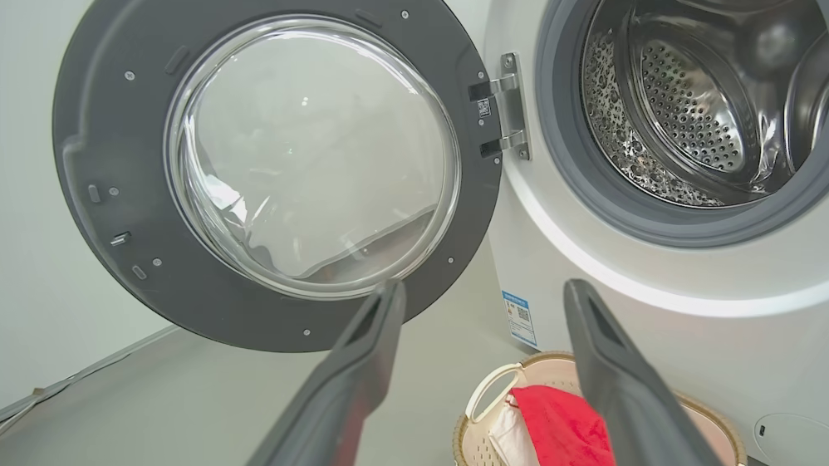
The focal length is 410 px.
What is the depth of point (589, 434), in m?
0.502
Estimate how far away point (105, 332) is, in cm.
96.4
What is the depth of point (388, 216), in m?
0.453
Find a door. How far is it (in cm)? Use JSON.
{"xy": [103, 121], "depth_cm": 34.4}
